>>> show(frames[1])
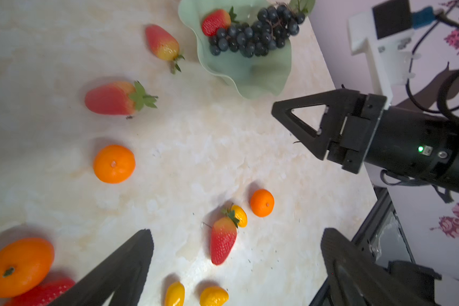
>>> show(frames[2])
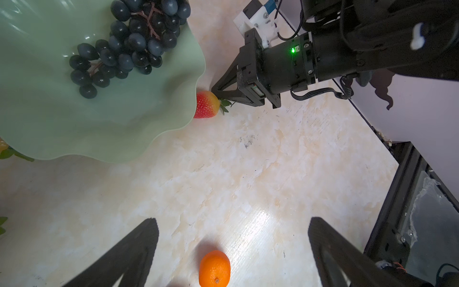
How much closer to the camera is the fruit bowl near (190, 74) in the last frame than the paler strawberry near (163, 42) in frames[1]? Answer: 4.5cm
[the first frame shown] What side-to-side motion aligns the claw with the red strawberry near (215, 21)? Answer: left by 3.1cm
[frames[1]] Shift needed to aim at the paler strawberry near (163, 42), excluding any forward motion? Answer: left by 10.4cm, up by 8.7cm
